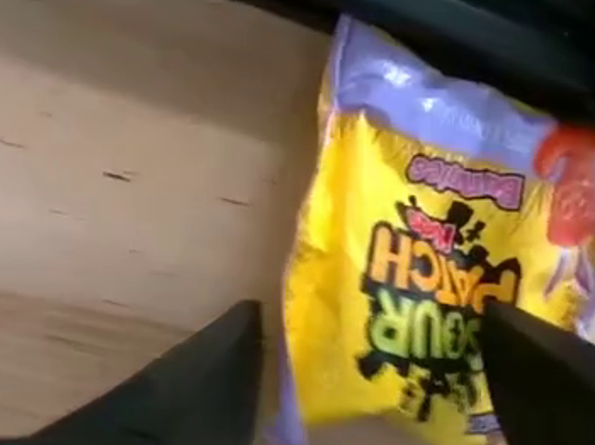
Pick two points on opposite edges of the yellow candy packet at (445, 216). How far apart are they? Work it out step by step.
Actual size ≈ 6.5 cm
Opposite edges: (363, 415), (497, 94)
Size in the image = √((497 - 363)² + (415 - 94)²) = 348 px
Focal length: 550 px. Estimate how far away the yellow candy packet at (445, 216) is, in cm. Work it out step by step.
Distance = focal length × actual size / size in the image = 550 × 6.5 / 348 = 10.3 cm
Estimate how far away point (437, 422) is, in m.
0.099
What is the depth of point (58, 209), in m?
0.100
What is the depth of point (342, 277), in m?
0.092
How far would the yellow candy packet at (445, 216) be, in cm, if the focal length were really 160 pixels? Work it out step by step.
Distance = focal length × actual size / size in the image = 160 × 6.5 / 348 = 3.0 cm
